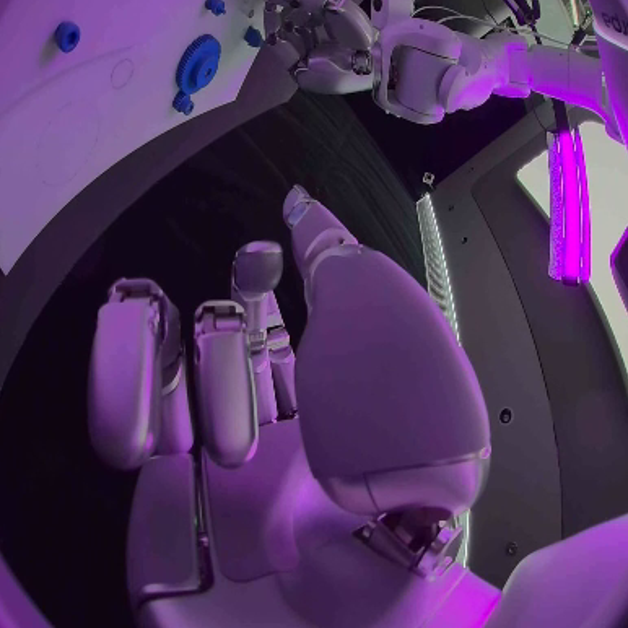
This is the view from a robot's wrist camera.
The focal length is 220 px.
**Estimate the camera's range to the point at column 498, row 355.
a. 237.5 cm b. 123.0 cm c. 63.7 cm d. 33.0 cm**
b.

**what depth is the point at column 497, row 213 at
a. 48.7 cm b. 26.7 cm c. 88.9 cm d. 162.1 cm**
d.

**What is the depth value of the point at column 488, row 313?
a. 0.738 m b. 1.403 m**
b.

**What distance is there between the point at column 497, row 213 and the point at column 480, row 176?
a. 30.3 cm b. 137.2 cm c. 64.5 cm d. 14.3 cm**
c.

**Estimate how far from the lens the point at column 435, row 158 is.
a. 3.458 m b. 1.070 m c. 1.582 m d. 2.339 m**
d.

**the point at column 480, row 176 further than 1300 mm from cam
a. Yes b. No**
a.

